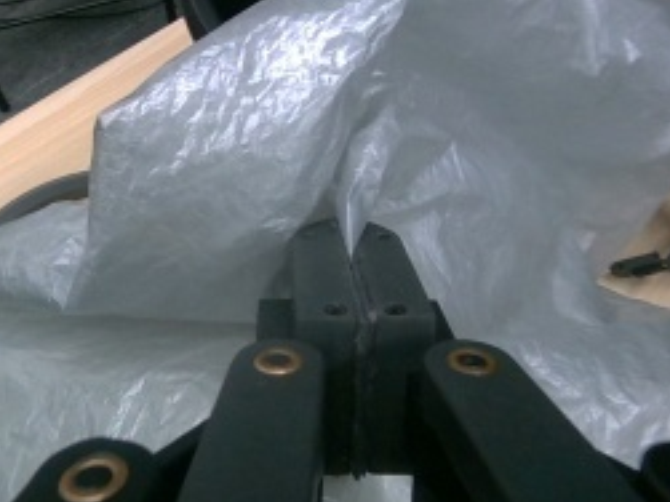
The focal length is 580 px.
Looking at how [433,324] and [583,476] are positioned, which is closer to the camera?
[583,476]

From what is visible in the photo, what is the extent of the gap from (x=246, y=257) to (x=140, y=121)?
0.113ft

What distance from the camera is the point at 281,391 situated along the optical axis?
67 mm

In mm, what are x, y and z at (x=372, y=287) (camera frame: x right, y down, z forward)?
(5, 5, 90)

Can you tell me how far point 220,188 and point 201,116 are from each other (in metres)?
0.014

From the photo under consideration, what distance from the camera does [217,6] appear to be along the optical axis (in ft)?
0.850

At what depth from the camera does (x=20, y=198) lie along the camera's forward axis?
462 mm

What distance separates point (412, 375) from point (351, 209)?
45 millimetres

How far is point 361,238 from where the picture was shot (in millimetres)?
112

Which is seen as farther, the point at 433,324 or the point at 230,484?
the point at 433,324

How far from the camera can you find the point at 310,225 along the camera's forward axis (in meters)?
0.119

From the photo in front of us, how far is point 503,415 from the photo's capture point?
0.065 meters

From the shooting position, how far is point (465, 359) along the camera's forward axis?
0.076 meters

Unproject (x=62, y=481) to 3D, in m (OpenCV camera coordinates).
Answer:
(-0.027, 0.023, 0.055)

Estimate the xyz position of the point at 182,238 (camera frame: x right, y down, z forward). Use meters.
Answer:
(-0.031, -0.002, 0.115)

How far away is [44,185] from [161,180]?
0.419 metres

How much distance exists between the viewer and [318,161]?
116mm

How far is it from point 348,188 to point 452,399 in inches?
2.48

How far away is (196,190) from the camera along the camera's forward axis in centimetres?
11.1

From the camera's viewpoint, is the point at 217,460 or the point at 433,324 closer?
the point at 217,460
